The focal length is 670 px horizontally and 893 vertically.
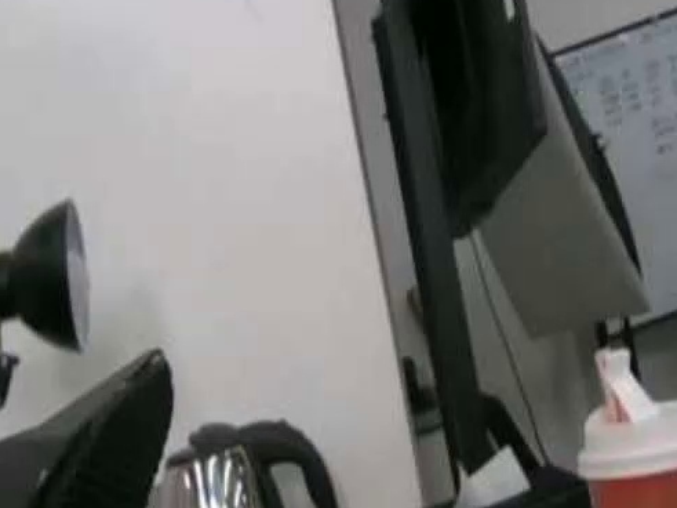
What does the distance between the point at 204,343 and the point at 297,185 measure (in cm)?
18.9

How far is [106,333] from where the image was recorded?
873 mm

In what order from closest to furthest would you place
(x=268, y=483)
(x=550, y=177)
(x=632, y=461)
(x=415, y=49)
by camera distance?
(x=632, y=461)
(x=268, y=483)
(x=415, y=49)
(x=550, y=177)

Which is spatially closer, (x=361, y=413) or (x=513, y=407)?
(x=361, y=413)

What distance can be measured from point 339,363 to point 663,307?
7.439 feet

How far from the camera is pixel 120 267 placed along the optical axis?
34.48 inches

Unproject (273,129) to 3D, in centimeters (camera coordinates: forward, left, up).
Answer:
(87.3, 8.2, 11.9)

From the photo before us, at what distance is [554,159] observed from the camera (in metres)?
1.747

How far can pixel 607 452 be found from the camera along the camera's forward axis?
379 mm

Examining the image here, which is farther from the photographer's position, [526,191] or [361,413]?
[526,191]

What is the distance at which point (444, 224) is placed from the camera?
0.995 m

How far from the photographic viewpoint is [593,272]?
1.823m

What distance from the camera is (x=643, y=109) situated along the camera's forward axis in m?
2.700

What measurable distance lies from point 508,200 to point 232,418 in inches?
50.40

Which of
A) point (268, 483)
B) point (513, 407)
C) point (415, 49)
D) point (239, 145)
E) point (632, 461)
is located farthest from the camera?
point (513, 407)

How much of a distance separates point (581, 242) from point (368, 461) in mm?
1169

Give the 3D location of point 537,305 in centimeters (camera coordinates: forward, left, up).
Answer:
(203.7, -61.1, -11.9)

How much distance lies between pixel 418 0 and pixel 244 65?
0.305m

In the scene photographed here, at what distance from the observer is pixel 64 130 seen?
0.890 m

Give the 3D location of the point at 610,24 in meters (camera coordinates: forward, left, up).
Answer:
(2.894, -1.189, 0.755)

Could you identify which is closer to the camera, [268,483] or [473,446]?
[268,483]

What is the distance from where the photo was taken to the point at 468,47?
0.928m

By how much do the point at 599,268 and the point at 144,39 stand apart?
1350 mm
